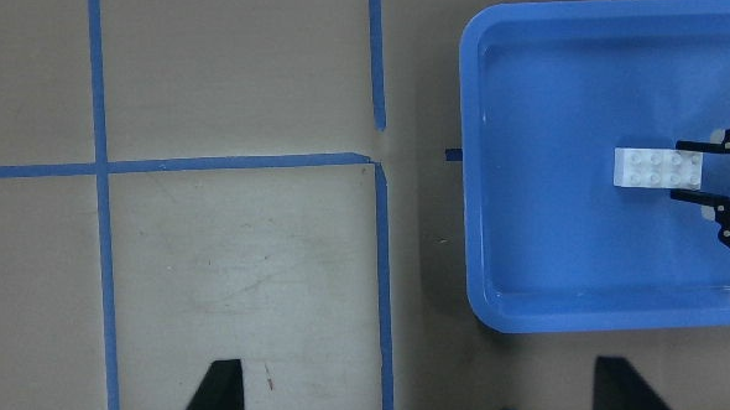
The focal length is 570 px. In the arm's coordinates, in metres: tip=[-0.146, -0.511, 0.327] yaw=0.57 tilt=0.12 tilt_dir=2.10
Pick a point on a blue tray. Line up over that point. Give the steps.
Blue tray: pixel (569, 81)
Where the gripper would land: (393, 226)
Error right in the picture: about 0.152 m
Error up in the picture: about 0.121 m
Picture right, in the arm's axes = (cos(yaw), sin(yaw)) = (cos(0.57), sin(0.57)) = (0.842, 0.540)
Picture up, in the arm's axes = (-sin(yaw), cos(yaw)) = (-0.540, 0.842)
Move = error right * picture right + error up * picture up = 0.152 * (0.842, 0.540) + 0.121 * (-0.540, 0.842) = (0.063, 0.184) m
Target = tip + move = (-0.146, -0.511) + (0.063, 0.184) = (-0.083, -0.327) m
Length of the move = sqrt(0.063^2 + 0.184^2) = 0.194 m
Lined up to begin with (within 0.02 m)? 0.194 >= 0.02, so no
